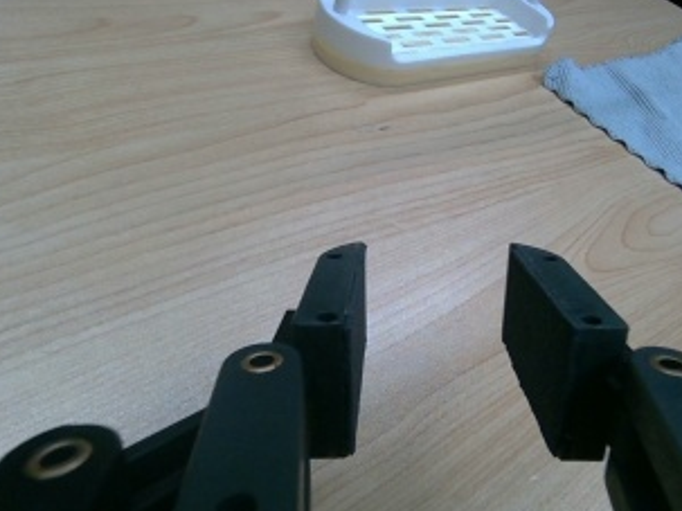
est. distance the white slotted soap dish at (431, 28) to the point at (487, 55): 0.038 m
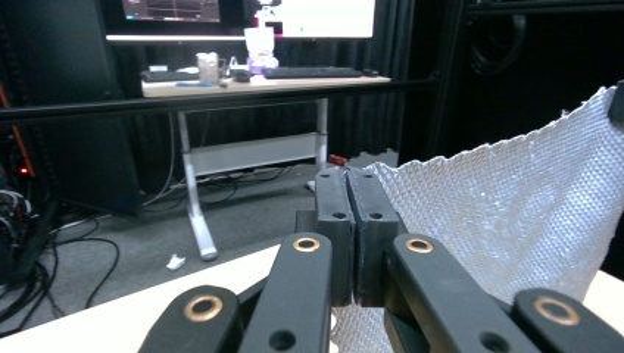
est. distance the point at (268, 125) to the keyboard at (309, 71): 0.692 m
